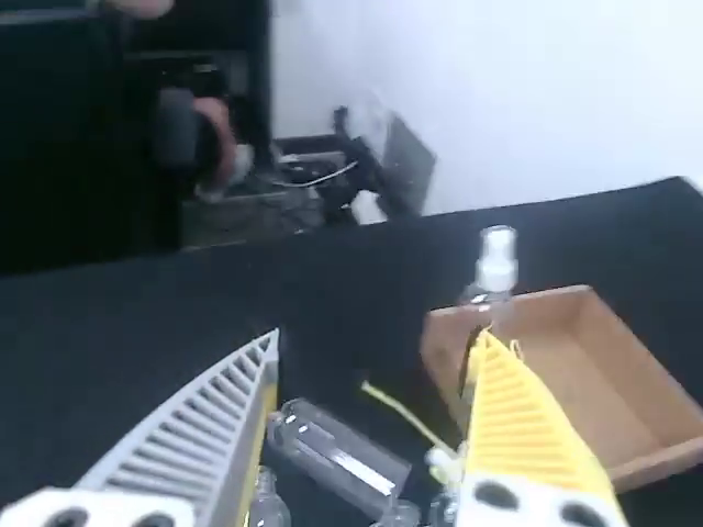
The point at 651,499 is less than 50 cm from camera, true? Yes
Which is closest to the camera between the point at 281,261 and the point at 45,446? point at 45,446
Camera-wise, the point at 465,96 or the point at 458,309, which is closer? point at 458,309
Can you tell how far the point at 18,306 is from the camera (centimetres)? 43.7
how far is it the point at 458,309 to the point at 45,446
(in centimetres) 31.8
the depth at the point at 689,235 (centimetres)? 60.5
